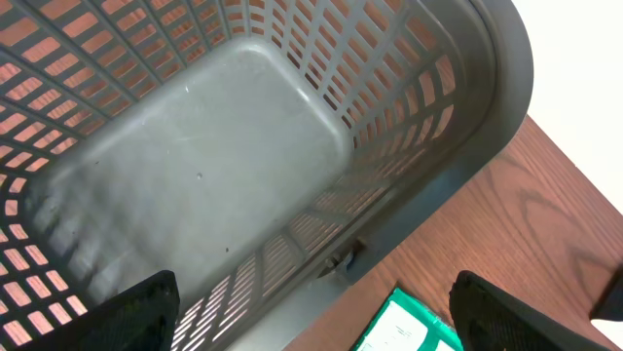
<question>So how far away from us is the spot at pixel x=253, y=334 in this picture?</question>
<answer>147 mm</answer>
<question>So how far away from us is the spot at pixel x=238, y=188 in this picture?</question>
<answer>408 mm</answer>
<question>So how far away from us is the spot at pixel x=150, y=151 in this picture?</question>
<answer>399 mm</answer>
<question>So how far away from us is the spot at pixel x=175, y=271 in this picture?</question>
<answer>385 mm</answer>
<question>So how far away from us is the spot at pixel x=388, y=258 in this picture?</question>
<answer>431 mm</answer>
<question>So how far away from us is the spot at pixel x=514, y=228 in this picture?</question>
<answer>455 mm</answer>
